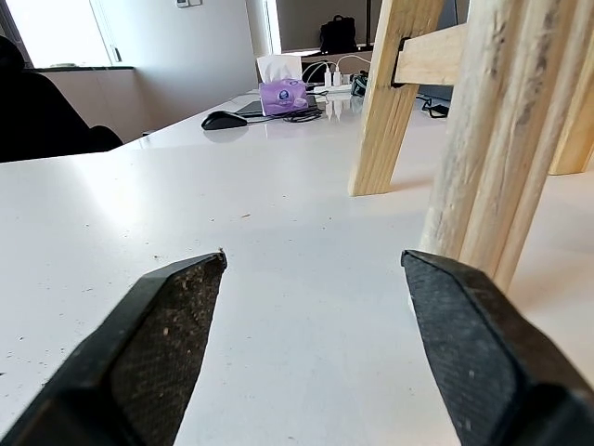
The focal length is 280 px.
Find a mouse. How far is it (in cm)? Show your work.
Position in the image: (219, 120)
Edge pixels: (204, 120), (246, 120)
Span in the image = 246 − 204 = 42 px
Real span ≈ 10.6 cm
Depth = focal length × real span / span in the image = 280 × 10.6 / 42 = 70.7 cm
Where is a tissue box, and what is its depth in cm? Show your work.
Position in the image: (283, 97)
Edge pixels: (261, 100), (306, 93)
Span in the image = √((306 − 261)² + (100 − 93)²) = 46 px
Real span ≈ 12.0 cm
Depth = focal length × real span / span in the image = 280 × 12.0 / 46 = 73.0 cm
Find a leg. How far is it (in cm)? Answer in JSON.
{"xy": [524, 51], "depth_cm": 9.3}
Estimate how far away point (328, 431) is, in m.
0.108
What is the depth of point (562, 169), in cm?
32.2
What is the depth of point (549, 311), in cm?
14.9
